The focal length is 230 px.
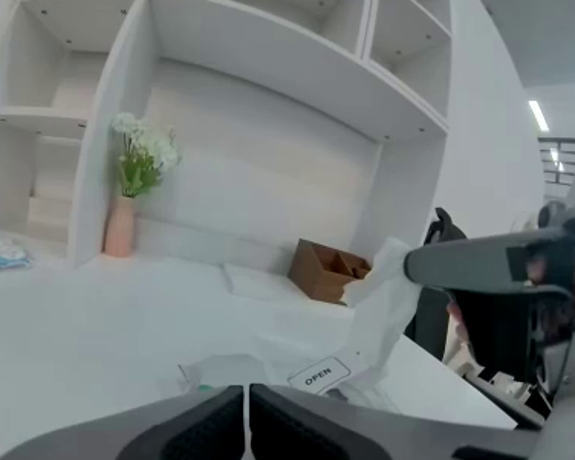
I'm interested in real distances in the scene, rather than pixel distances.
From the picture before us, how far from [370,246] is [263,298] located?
15.05 inches

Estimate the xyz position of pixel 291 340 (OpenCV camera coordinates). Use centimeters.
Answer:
(0.9, 15.3, 30.0)

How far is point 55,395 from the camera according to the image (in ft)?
0.264

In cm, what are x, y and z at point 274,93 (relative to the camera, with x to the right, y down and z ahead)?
(-2.5, -36.7, 60.2)

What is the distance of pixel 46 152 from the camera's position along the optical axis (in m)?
0.398

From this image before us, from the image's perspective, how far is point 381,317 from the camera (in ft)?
0.512

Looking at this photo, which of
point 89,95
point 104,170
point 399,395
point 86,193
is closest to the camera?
point 399,395

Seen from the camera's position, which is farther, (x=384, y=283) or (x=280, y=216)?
(x=280, y=216)

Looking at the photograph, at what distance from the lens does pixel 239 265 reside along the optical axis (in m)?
0.604

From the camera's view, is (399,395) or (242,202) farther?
(242,202)

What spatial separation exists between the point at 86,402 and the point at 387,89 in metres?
0.656

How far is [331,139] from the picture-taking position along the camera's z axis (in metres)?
0.675

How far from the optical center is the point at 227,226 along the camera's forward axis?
0.589 meters

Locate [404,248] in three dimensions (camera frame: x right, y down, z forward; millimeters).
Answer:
(83, 11, 159)

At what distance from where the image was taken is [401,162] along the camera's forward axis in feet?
2.118

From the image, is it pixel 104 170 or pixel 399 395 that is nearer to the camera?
pixel 399 395

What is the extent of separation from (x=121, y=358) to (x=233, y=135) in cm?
55.6

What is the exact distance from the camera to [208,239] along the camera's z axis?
569 millimetres

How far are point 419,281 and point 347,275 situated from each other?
41.5 centimetres

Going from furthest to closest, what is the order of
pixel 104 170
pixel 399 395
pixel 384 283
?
pixel 104 170 → pixel 399 395 → pixel 384 283

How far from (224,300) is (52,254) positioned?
0.330 metres

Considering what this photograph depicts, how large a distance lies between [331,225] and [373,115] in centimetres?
32.1

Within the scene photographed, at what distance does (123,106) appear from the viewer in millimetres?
354
